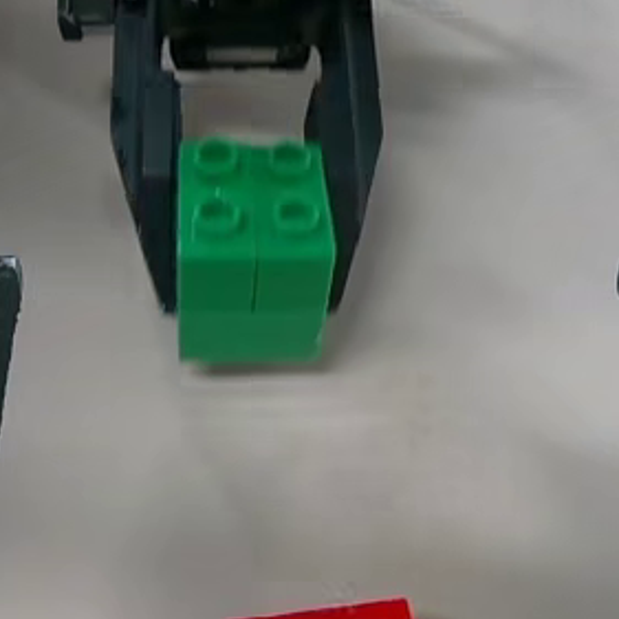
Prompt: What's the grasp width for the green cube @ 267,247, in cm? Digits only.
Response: 3

